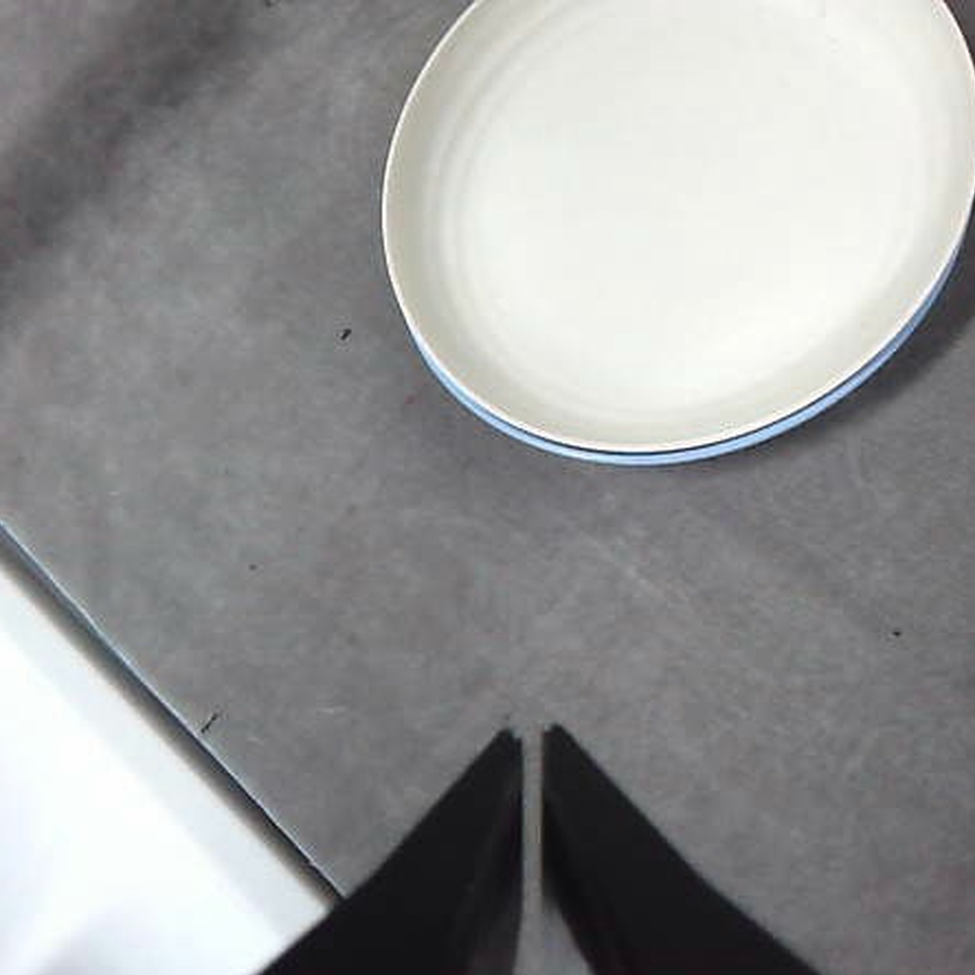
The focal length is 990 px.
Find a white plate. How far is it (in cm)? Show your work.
Pixel: (673, 218)
Edges: (385, 229), (962, 229)
Size in pixels = 962 - 385 = 577 px
Actual size: about 19.7 cm
Depth = focal length * actual size / size in pixels = 990 * 19.7 / 577 = 33.8 cm
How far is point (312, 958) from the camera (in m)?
0.07
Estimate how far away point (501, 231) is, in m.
0.38
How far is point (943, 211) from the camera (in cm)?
31.1
